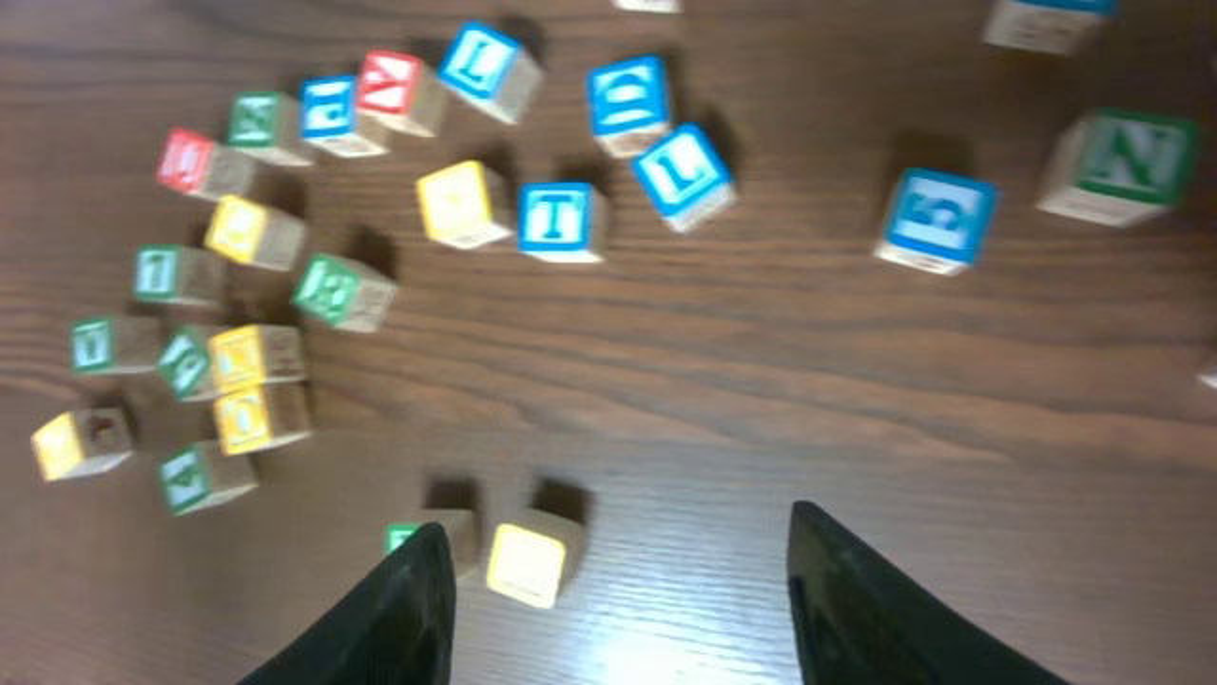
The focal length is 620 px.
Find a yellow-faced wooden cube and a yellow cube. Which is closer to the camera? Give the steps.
Yellow-faced wooden cube: at (255, 351), depth ≈ 31.2 cm
Yellow cube: at (82, 444), depth ≈ 34.7 cm
Comparison: 31.2 < 34.7
Answer: yellow-faced wooden cube
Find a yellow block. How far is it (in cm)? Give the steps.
Position in the image: (525, 554)
Edges: (492, 555), (560, 578)
Size in pixels = sqrt((560 - 492)^2 + (578 - 555)^2) = 72 px
Real size ≈ 3.2 cm
Distance = focal length * real size / size in pixels = 620 * 3.2 / 72 = 27.6 cm
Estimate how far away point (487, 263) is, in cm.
31.0
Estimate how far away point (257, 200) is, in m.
0.353
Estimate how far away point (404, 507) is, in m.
0.319
